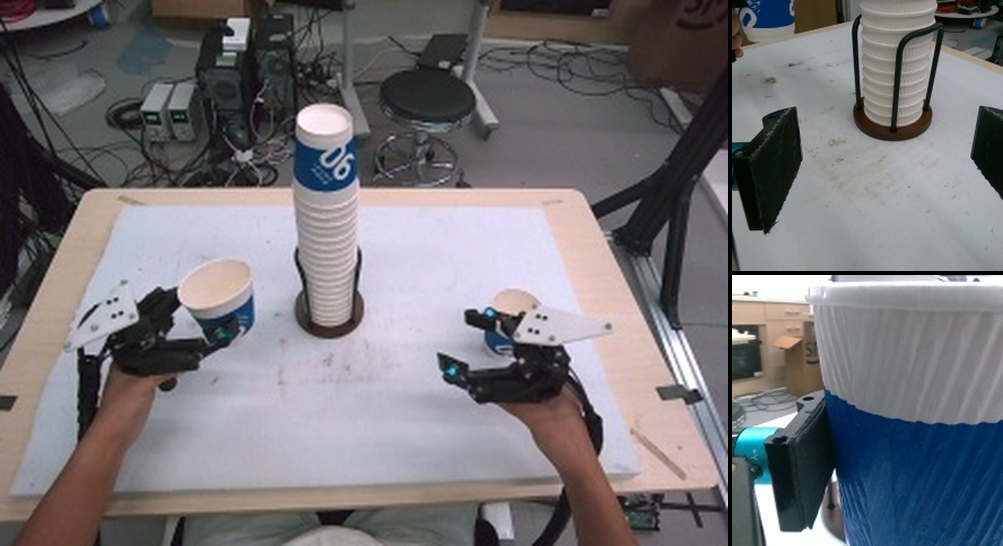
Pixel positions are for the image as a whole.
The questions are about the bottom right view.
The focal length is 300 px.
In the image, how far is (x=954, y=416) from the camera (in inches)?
2.32

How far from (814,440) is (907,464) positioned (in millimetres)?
30

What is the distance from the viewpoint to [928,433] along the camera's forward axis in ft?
0.20

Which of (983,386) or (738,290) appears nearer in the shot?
(983,386)

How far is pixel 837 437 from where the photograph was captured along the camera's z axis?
0.268 ft

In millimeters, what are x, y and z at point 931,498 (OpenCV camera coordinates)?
(15, 20, 67)

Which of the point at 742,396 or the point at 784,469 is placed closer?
the point at 784,469

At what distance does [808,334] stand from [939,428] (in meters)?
2.63

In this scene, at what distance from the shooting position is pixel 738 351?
261.4 cm

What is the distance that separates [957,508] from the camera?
0.221 ft

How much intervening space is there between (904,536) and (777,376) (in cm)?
300.2

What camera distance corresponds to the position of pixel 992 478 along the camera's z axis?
65 mm

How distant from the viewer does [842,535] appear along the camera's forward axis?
249 mm

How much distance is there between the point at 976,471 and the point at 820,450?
4.4 cm

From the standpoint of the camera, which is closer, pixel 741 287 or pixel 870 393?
pixel 870 393

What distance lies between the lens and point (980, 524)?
70mm

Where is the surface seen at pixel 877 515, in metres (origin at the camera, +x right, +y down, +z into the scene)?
(0.003, 0.027, 0.076)
